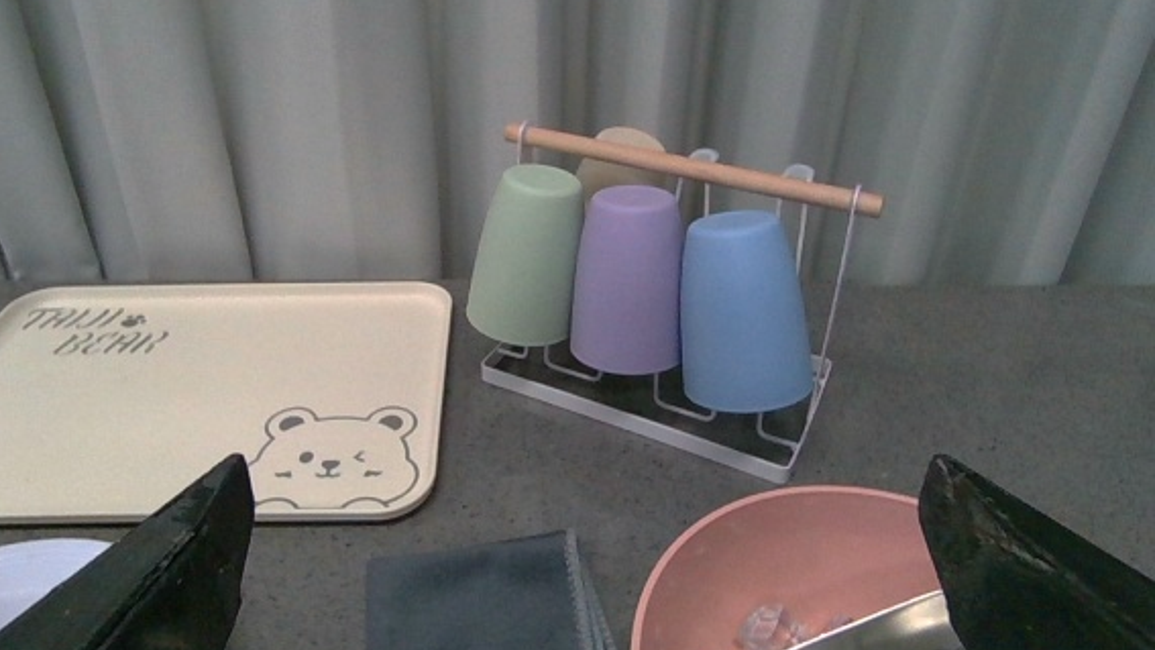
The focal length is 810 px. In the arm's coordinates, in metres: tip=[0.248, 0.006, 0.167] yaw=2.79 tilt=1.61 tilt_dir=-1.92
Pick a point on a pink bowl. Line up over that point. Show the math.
Pink bowl: pixel (832, 553)
Spot straight below the gripper: below the image
Gap right in the image: about 0.142 m
Gap up in the image: about 0.205 m
Image right, in the arm's axes = (cos(yaw), sin(yaw)) = (cos(2.79), sin(2.79)) = (-0.939, 0.344)
Image up, in the arm's axes = (-sin(yaw), cos(yaw)) = (-0.344, -0.939)
Move = gap right * image right + gap up * image up = 0.142 * (-0.939, 0.344) + 0.205 * (-0.344, -0.939) = (-0.204, -0.144) m
Goal = tip + move = (0.248, 0.006) + (-0.204, -0.144) = (0.044, -0.138) m
Length of the move = sqrt((-0.204)^2 + (-0.144)^2) = 0.250 m
Lined up to begin with (within 0.02 m)? 0.250 >= 0.02, so no
